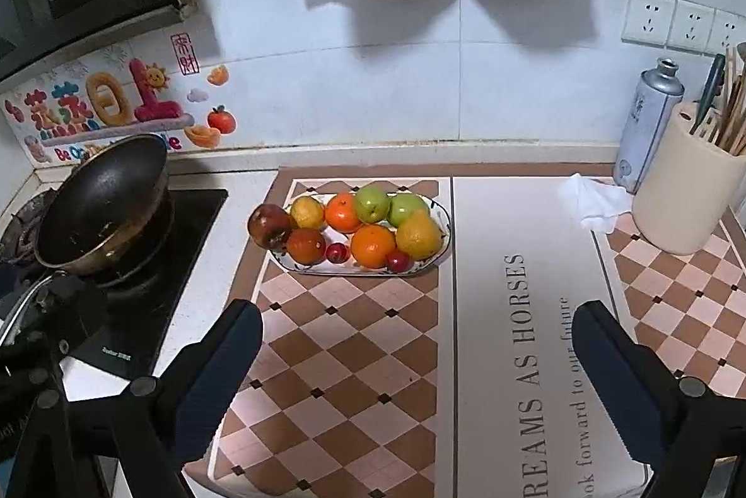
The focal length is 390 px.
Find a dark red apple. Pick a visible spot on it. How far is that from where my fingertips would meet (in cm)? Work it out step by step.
Where the fingertips would meet: at (419, 300), depth: about 12.9 cm
Dark red apple: at (268, 224), depth: about 51.0 cm
Forward = object depth - fingertip depth = 51.0 - 12.9 = 38.1 cm
Right of the fingertips: about -20.3 cm
Down from the fingertips: about 0.6 cm
Distance = sqrt(forward^2 + right^2 + down^2) = sqrt(38.1^2 + (-20.3)^2 + 0.6^2) = 43.2 cm
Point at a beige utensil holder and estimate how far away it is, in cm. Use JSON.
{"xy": [693, 178], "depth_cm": 44.3}
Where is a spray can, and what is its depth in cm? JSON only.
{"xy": [658, 93], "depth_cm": 50.1}
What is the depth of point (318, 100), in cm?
63.5
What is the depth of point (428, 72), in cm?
59.5
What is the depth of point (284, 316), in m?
0.496
